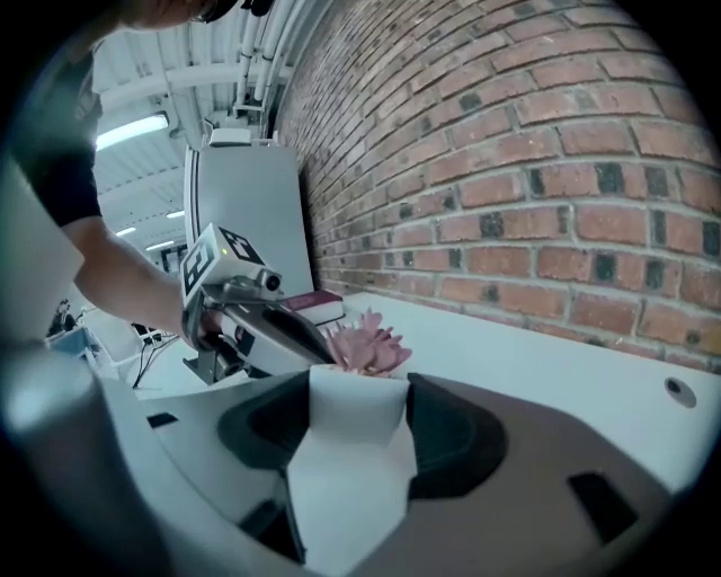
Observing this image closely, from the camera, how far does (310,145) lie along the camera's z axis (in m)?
0.721

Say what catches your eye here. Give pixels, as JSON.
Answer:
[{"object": "flower", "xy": [366, 347]}, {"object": "pot", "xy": [347, 434]}]

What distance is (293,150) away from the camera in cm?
71.2

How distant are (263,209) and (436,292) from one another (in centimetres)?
81.2

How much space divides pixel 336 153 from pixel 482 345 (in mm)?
743

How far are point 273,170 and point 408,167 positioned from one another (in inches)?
28.18

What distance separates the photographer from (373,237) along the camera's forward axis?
0.496 meters

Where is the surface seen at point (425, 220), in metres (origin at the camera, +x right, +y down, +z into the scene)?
(0.135, -0.149, 0.336)

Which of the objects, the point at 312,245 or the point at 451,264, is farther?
the point at 312,245

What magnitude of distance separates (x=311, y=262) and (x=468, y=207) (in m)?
0.943

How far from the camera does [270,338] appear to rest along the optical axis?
115 mm

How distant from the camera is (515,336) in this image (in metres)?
0.207

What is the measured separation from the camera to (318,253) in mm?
909

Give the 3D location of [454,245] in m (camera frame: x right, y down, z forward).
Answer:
(0.177, -0.086, 0.296)

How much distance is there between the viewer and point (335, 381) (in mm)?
79

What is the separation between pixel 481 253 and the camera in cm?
25.7

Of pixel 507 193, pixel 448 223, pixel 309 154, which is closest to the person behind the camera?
pixel 507 193

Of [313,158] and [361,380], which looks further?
[313,158]
